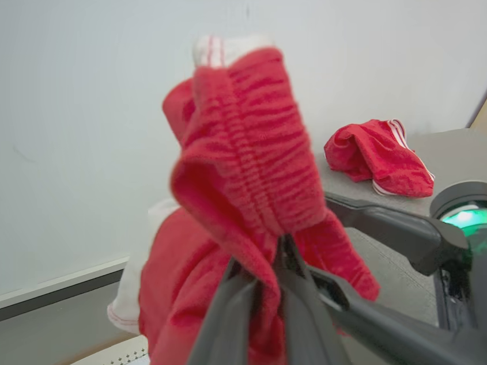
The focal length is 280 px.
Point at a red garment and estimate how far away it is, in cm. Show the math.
Position in the image: (370, 154)
Edge pixels: (324, 150), (420, 159)
Apparent span = sqrt((420 - 324)**2 + (159 - 150)**2) = 96 px
Physical span ~ 17.5 cm
Depth = focal length * physical span / apparent span = 280 * 17.5 / 96 = 51.0 cm
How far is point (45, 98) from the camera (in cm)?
42.5
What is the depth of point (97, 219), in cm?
58.8
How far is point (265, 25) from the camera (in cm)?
56.6
